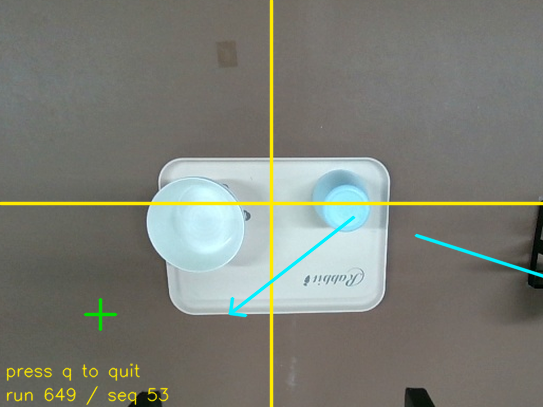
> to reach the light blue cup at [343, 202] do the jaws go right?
Yep
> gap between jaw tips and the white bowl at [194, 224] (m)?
~0.413 metres
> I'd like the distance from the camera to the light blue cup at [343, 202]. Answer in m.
~0.471 metres
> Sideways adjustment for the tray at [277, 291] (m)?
Left: 0.040 metres
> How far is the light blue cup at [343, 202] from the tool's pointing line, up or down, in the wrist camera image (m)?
Up: 0.081 metres
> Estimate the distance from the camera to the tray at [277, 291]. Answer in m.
~0.589 metres
